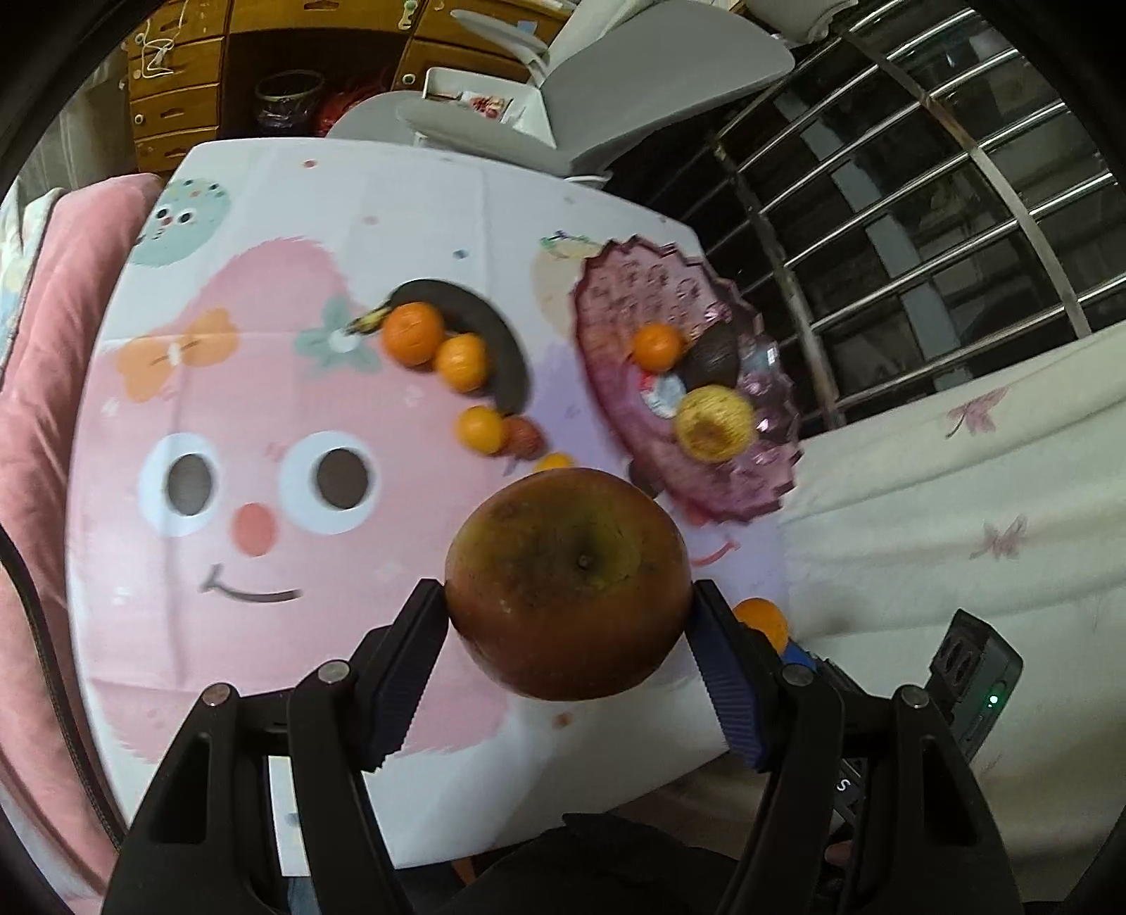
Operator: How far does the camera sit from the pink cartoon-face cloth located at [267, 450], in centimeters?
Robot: 23.8 centimeters
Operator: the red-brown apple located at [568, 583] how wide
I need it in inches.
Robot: 2.4 inches
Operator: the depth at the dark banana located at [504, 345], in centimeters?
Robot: 31.2 centimeters
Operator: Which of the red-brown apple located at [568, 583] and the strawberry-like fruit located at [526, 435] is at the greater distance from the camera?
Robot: The strawberry-like fruit
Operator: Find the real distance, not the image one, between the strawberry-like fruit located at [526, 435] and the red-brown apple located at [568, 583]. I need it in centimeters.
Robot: 21.6 centimeters
